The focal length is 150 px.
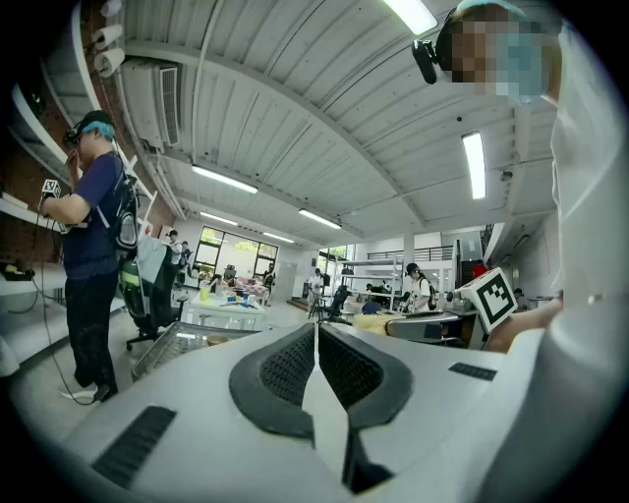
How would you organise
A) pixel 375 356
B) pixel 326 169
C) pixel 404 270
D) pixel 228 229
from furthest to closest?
pixel 228 229
pixel 404 270
pixel 326 169
pixel 375 356

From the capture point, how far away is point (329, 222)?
11.549 ft

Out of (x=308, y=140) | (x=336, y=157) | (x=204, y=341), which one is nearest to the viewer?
(x=204, y=341)

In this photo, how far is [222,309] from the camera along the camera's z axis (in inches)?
39.21

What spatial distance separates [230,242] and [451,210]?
20.598ft

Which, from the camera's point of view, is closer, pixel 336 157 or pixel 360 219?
pixel 336 157

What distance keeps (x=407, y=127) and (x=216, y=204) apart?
4.779 metres

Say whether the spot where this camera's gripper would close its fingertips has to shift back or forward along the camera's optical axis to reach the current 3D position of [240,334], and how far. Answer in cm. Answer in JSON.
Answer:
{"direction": "forward", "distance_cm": 75.1}

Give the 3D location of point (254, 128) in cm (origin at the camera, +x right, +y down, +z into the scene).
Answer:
(-83.9, -168.3, 160.7)

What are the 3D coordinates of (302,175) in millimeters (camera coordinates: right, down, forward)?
(-237, -1376, 2533)

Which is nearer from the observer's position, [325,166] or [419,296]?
[419,296]

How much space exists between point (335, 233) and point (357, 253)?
1.337 meters

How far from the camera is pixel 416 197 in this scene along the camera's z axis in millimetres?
2495

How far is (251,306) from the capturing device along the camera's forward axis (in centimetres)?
121.4

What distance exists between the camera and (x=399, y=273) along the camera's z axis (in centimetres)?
341.1

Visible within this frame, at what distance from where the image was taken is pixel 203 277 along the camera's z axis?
433.6 cm

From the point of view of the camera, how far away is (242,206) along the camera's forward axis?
13.239 feet

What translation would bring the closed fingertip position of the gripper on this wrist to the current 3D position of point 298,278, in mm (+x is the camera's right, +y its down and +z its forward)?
(-612, 958, 5100)

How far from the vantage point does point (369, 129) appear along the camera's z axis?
1449mm

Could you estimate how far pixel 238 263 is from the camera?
15.422 feet

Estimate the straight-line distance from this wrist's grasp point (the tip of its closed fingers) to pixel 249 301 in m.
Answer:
1.522

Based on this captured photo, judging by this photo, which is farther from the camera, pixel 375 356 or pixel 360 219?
pixel 360 219

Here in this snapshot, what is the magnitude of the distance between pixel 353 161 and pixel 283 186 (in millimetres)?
1526

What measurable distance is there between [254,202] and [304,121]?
2748mm

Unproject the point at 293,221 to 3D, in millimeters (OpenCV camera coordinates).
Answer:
(-696, -922, 4639)

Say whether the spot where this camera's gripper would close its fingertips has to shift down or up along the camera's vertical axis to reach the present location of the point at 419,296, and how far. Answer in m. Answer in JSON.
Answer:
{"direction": "down", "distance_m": 0.647}

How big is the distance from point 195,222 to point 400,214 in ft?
20.878
